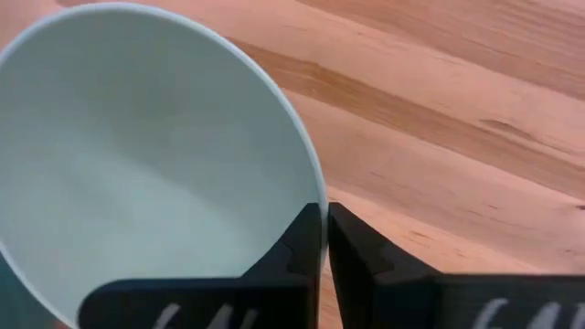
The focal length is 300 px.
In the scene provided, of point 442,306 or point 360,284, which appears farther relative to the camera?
point 360,284

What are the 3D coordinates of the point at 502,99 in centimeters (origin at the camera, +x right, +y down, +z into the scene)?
(10.9, -3.5, 15.7)

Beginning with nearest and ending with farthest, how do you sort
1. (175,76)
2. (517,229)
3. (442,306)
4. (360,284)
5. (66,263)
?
(442,306), (360,284), (175,76), (66,263), (517,229)

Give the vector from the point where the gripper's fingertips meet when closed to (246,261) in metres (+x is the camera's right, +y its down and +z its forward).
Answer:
(-0.037, 0.030, 0.042)

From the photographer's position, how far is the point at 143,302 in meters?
0.035

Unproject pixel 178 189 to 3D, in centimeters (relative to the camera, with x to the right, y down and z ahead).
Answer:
(-6.3, 1.3, 15.8)

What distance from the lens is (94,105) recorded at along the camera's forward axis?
138mm

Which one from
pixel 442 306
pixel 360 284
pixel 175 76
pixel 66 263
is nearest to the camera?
pixel 442 306

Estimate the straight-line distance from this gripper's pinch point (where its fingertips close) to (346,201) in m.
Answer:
0.081

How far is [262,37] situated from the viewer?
0.171 meters

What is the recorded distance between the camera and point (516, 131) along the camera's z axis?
0.526 ft

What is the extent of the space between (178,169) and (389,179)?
0.120m

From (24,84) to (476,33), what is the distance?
21.0cm

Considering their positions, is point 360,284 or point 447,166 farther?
point 447,166

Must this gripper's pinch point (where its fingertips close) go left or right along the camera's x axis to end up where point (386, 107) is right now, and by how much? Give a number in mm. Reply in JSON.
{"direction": "right", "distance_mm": 40}

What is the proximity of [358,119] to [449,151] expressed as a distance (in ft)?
0.178

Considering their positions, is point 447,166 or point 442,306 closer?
point 442,306

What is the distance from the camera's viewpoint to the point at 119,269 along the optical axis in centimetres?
15.7

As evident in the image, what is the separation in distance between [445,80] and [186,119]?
0.447 feet

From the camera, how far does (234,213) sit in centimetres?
15.1

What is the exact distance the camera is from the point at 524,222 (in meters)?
0.172

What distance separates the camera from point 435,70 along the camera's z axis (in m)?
0.160

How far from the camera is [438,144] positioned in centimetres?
16.9

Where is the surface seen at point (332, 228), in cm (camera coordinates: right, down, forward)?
(1.0, 1.9, 8.9)

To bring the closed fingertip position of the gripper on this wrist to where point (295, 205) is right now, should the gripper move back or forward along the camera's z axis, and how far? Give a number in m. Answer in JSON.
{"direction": "forward", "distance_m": 0.022}

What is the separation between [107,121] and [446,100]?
0.175m

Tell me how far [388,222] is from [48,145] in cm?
18.7
